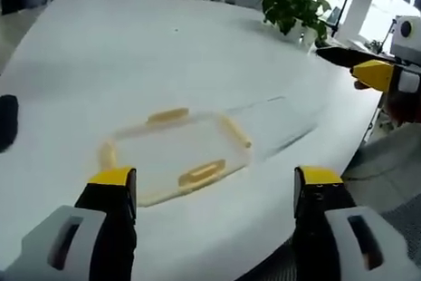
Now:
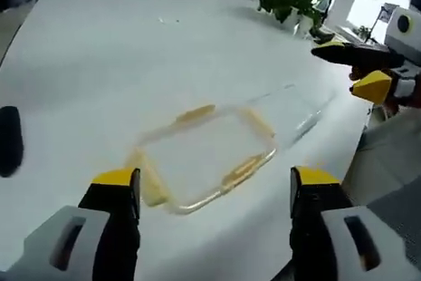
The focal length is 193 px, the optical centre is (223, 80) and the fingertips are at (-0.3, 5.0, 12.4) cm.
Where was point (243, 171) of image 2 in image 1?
[203, 175]
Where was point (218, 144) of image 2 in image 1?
[188, 147]
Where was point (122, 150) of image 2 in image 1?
[98, 142]
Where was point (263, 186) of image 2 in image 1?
[231, 194]
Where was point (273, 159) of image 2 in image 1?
[246, 168]
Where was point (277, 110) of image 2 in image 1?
[257, 121]
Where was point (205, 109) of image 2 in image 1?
[177, 112]
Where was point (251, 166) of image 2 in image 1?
[212, 171]
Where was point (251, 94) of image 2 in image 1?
[236, 104]
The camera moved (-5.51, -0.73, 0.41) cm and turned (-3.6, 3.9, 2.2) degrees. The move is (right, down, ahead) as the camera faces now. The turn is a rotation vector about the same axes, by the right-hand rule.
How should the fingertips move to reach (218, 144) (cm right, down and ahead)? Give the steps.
Same point in image 1: (188, 147)
Lens distortion: small
Without the rotation = (188, 147) rotated by (3.6, -3.9, -2.2) degrees = (177, 136)
Parallax in x = 177 - 218 = -41 px
Pixels from centre = 177 - 223 = -46 px
Depth = (focal length * move right - pixels from centre * move ahead) / parallax = (193 * (-5.51) - (-46) * 0.41) / (-41) = (-1063.43 - (-18.86)) / (-41) = -1044.57 / (-41) = 25.5 cm
Right of the camera ≈ -0.7 cm
Down from the camera ≈ 8.8 cm
Offset = (right, down, depth) - fingertips = (-0.7, 8.8, 25.5) - (-0.3, 5.0, 12.4) = (-0.4, 3.8, 13.1) cm
Between the fingers? no
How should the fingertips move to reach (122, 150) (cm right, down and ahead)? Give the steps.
Same point in image 1: (98, 142)
Lens distortion: too large to triangulate
Estimated depth ≈ 19.8 cm
Right of the camera ≈ -12.1 cm
Down from the camera ≈ 8.3 cm
Offset = (right, down, depth) - fingertips = (-12.1, 8.3, 19.8) - (-0.3, 5.0, 12.4) = (-11.8, 3.3, 7.4) cm
Between the fingers? no
